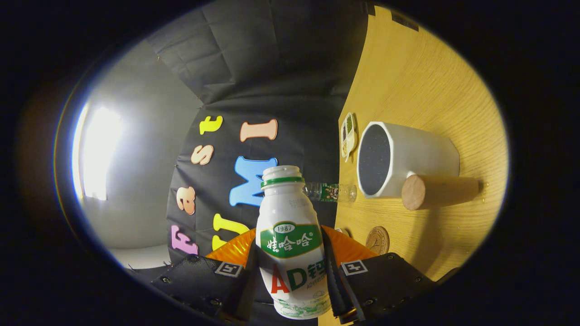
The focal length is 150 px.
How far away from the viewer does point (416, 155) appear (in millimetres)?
71

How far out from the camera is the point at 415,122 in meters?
0.149

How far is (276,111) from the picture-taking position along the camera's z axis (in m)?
1.002

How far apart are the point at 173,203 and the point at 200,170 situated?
430mm

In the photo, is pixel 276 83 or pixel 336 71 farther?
pixel 276 83

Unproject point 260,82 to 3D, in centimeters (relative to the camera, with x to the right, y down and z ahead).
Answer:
(-23.0, -67.6, 83.3)

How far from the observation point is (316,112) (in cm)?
97.0

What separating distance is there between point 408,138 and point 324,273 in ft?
0.423

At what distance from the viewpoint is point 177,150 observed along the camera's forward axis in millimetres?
1049

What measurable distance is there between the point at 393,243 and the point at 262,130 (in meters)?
0.993

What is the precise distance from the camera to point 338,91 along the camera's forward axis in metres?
0.841

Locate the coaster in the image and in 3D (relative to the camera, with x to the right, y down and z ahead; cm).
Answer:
(377,240), at (15.7, 15.4, 21.6)

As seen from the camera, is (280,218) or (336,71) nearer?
(280,218)

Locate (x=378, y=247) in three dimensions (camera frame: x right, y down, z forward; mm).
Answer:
(155, 167, 203)

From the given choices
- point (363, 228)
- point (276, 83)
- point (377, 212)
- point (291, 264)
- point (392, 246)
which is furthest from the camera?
point (276, 83)

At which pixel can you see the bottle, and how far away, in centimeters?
(290, 244), 8.9 centimeters

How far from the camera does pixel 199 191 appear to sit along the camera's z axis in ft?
2.899

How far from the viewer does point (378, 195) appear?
0.300 ft

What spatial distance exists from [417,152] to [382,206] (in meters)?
0.212

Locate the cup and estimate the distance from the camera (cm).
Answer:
[399,160], 7.4 cm
